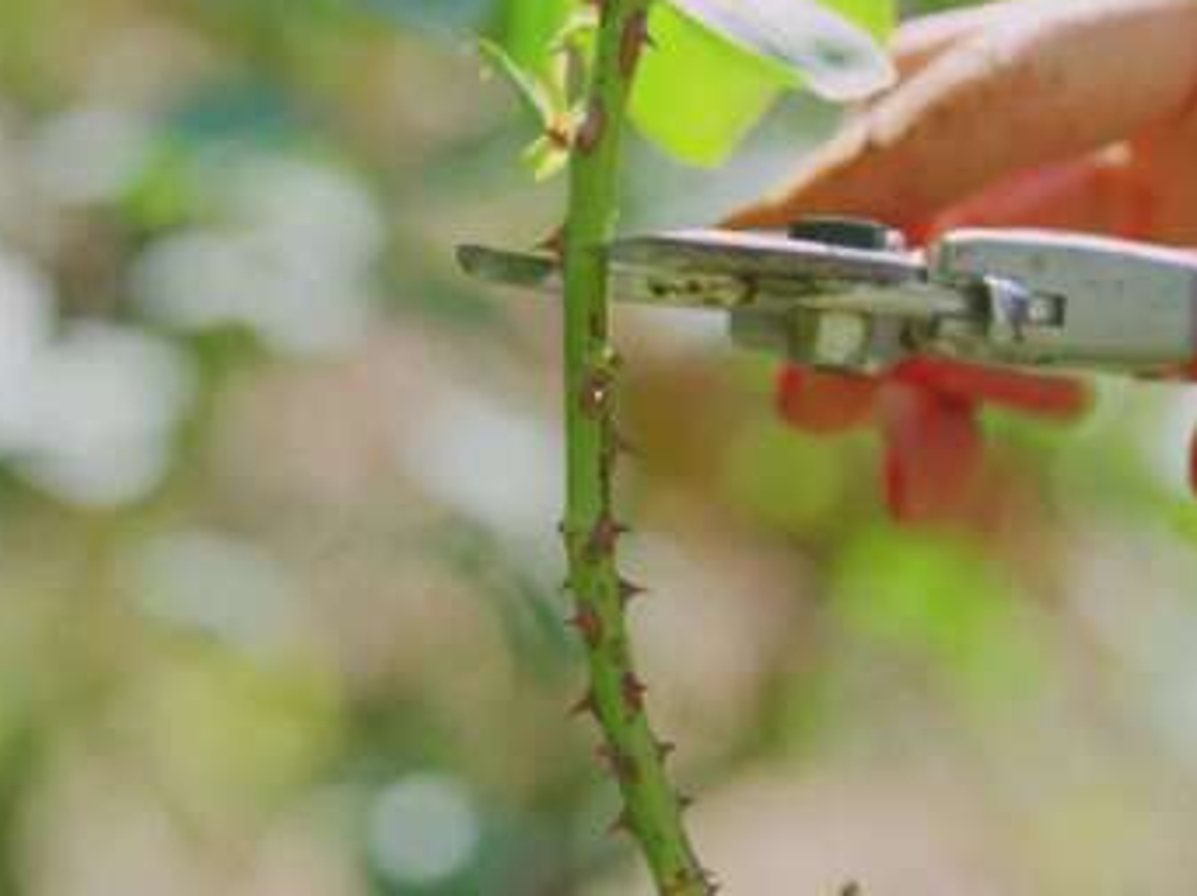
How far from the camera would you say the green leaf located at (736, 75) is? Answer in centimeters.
78.8 cm from the camera.
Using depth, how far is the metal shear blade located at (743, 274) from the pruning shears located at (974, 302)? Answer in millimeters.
approx 46 mm
